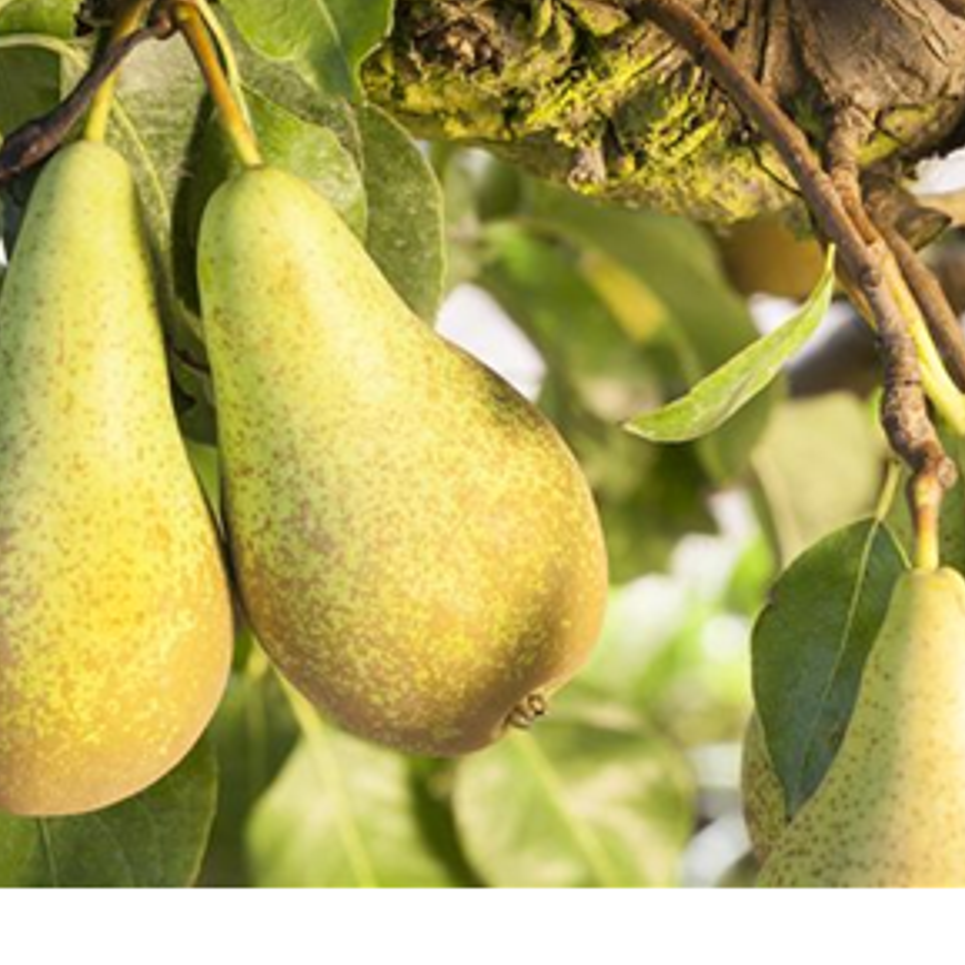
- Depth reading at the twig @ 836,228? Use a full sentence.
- The twig @ 836,228 appears at a camera distance of 68.5 centimetres.
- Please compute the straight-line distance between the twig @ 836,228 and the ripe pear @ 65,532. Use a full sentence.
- Measured in 3D, the distance from the twig @ 836,228 to the ripe pear @ 65,532 is 15.1 centimetres.
